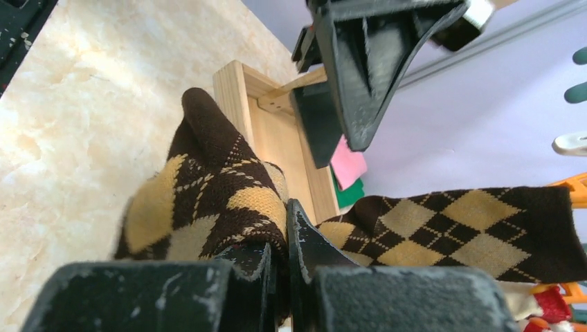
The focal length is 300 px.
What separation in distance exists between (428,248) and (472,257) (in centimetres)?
3.3

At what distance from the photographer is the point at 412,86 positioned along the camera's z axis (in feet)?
2.877

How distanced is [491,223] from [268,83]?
389 mm

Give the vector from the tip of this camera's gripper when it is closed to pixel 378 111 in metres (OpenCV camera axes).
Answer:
(0.059, -0.057, 0.043)

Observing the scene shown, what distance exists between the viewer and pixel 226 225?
0.325ft

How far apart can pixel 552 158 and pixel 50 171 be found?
85.1cm

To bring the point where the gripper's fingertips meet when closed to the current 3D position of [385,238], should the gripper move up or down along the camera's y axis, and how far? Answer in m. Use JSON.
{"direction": "down", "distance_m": 0.046}

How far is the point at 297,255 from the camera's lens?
3.27 inches

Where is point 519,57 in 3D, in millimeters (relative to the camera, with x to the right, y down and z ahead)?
(556, -274, 728)

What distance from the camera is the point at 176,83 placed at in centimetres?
41.4

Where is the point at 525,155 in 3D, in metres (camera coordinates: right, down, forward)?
(0.515, -0.027, 0.658)

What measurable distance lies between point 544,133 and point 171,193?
31.83 inches

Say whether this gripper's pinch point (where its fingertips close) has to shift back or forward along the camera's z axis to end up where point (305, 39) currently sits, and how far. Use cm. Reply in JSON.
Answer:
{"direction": "forward", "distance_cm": 6.8}

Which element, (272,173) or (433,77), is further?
(433,77)

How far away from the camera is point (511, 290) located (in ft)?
0.721

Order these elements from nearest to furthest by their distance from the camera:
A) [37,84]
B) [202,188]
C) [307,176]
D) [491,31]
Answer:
1. [202,188]
2. [37,84]
3. [307,176]
4. [491,31]

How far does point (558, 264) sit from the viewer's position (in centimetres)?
20.4

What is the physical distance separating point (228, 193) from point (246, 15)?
0.616 m

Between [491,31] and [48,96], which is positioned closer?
[48,96]

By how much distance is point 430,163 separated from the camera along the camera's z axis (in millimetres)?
763

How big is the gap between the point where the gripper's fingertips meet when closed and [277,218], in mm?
44

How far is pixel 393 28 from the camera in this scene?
7.64 inches

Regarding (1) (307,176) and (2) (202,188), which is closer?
(2) (202,188)

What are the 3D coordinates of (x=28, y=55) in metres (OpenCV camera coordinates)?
(-0.248, -0.105, 0.277)

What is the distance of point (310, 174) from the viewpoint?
0.613 meters

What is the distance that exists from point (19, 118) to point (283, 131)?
0.402 m

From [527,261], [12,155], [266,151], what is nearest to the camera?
[527,261]
